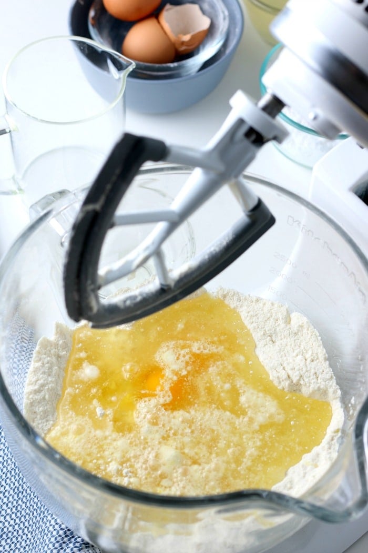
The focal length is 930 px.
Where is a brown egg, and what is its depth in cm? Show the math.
Position in the image: (148, 43)
Opposite edges: (126, 33), (175, 54)
Size in the image = √((175 − 126)² + (54 − 33)²) = 53 px
True size ≈ 5.5 cm
Distance from the camera = focal length × true size ÷ size in the image = 930 × 5.5 ÷ 53 = 96.5 cm
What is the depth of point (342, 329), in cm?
85.2
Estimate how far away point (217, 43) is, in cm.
98.5
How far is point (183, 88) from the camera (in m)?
0.969
